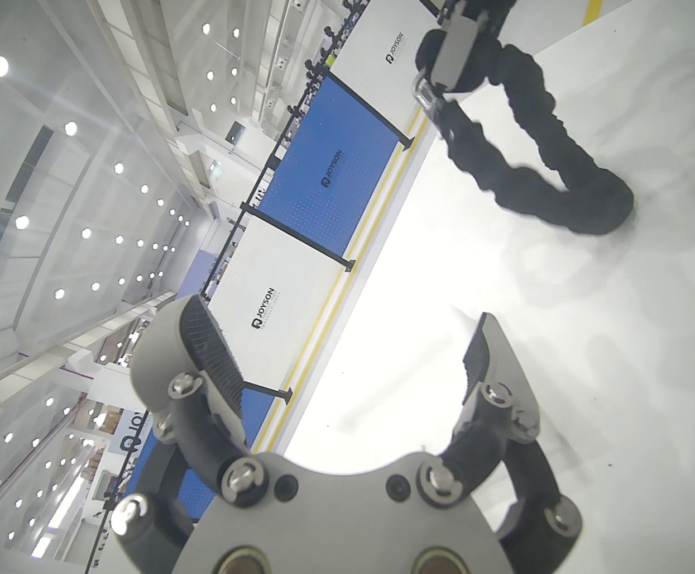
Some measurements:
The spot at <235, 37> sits 5.08 m from the camera.
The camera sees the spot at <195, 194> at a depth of 5.85 m.
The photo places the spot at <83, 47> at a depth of 2.75 m.
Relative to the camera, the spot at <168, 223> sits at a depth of 5.69 m.
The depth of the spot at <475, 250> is 0.37 m.
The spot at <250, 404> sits 2.52 m from the camera.
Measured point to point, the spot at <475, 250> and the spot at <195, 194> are 6.85 m apart.
